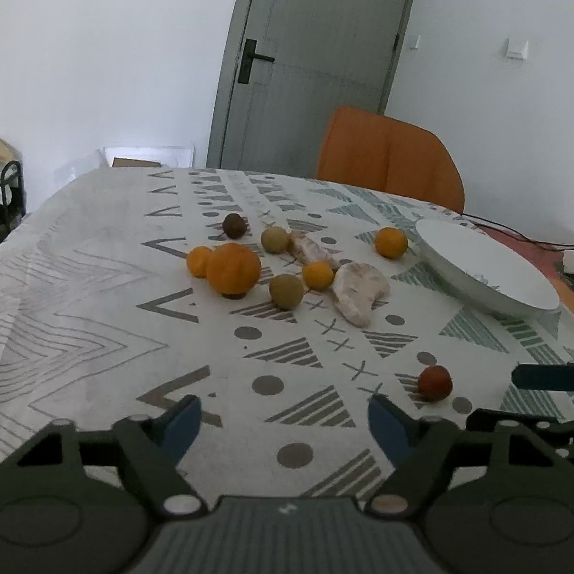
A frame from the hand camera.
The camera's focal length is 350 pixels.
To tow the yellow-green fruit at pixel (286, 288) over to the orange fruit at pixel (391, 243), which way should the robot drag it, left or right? Right.
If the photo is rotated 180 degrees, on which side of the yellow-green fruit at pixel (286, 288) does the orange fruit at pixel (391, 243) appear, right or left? Left.
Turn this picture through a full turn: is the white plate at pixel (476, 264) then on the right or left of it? Right.
